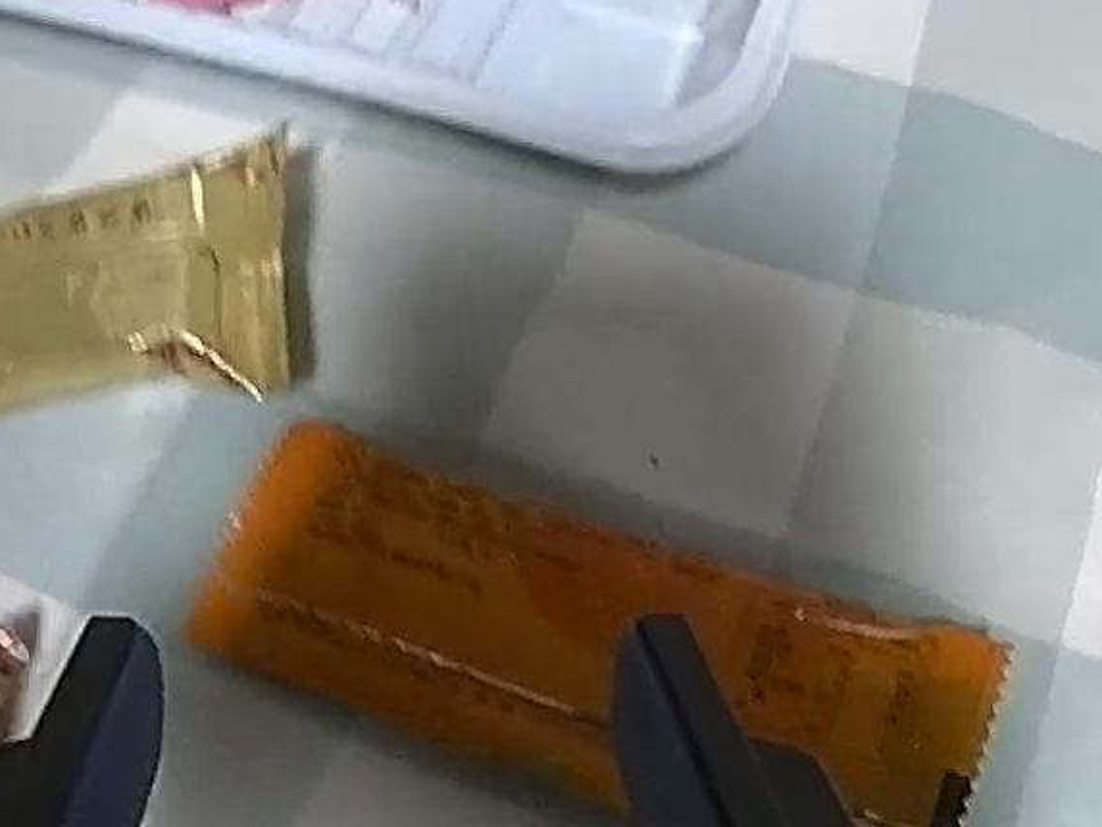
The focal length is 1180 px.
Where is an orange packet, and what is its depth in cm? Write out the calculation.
Location: (458, 612)
Edges: (557, 777), (632, 538)
Apparent span = sqrt((632 - 557)**2 + (777 - 538)**2) = 250 px
True span ~ 3.9 cm
Distance from the camera = focal length * true span / apparent span = 1180 * 3.9 / 250 = 18.4 cm
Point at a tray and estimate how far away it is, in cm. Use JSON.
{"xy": [566, 39], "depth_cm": 24.2}
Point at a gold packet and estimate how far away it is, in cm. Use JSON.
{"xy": [160, 274], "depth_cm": 20.0}
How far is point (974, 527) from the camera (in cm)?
17.9
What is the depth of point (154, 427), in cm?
21.2
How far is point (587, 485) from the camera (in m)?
0.193
